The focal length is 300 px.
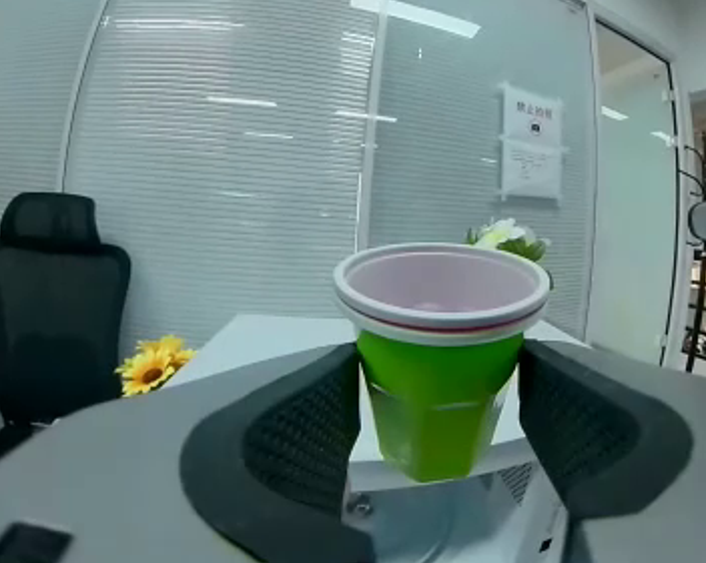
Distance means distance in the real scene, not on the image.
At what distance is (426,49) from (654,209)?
1.76 meters

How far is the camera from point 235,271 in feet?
3.58

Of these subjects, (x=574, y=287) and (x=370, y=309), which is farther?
(x=574, y=287)

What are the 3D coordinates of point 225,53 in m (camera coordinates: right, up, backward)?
(-0.514, 0.772, -0.896)

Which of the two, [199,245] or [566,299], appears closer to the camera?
[199,245]

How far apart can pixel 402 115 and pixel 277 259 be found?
692 millimetres

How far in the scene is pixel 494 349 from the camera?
2.99 inches

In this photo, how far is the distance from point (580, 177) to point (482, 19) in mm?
910

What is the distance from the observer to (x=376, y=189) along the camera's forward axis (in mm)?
1053

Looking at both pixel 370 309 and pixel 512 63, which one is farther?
pixel 512 63

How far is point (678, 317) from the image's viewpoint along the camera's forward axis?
141.7 cm

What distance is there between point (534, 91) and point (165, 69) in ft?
5.05

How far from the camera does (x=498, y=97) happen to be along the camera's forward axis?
0.99m

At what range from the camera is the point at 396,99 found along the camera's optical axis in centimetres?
97.5

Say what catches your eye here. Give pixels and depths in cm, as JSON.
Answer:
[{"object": "cup", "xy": [434, 363], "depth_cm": 7.7}]

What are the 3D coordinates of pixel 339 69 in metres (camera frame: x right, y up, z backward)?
(-0.086, 0.755, -0.935)

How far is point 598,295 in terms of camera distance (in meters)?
1.28

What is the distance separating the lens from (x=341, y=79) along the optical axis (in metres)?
0.94
